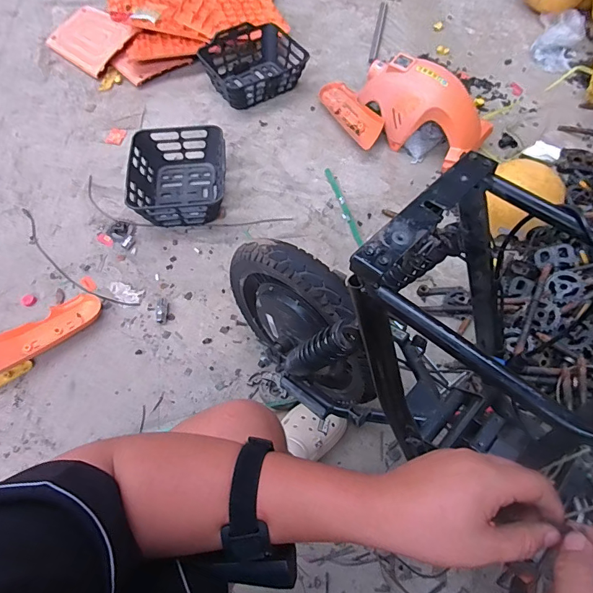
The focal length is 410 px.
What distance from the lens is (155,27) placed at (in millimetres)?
1719

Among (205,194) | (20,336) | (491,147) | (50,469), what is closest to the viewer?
(50,469)

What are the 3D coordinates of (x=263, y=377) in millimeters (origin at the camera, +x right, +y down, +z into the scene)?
(-81, 201, 982)

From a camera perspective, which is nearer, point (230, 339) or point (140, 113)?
point (230, 339)

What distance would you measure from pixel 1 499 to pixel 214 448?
0.141 metres

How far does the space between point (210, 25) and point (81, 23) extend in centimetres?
57.8

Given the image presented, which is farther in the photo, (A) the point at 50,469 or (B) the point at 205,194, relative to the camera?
(B) the point at 205,194

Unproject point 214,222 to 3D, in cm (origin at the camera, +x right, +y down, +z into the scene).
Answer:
(-25.5, -22.3, 127.9)

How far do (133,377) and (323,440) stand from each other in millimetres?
500

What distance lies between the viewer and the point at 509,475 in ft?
0.928

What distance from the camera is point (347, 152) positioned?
58.21 inches

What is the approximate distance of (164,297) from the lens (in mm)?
1124

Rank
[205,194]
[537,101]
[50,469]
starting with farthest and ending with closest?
[537,101] → [205,194] → [50,469]

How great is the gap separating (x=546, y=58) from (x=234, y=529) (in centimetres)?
221.7

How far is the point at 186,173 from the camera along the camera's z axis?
1.389 meters

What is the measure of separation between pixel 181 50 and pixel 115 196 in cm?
75.8

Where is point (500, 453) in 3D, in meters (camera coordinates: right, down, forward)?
(0.311, 0.240, 0.604)

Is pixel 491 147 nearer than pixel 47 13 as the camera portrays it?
Yes

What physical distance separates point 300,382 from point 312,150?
3.288ft

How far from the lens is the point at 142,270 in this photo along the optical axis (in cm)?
117.3

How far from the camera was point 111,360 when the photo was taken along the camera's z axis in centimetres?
101.3

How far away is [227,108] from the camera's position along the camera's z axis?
1.617 m

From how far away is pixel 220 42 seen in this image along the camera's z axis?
5.423ft
